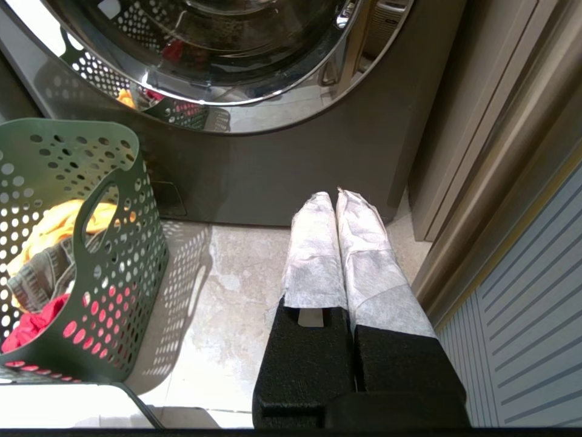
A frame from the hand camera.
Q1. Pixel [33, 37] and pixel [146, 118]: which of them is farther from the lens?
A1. Pixel [146, 118] is further.

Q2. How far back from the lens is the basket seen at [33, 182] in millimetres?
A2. Approximately 736 millimetres.

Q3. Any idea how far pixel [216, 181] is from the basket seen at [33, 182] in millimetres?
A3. About 335 millimetres, straight-line.

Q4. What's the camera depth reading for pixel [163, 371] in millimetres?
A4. Pixel [163, 371] sits about 727 millimetres away.

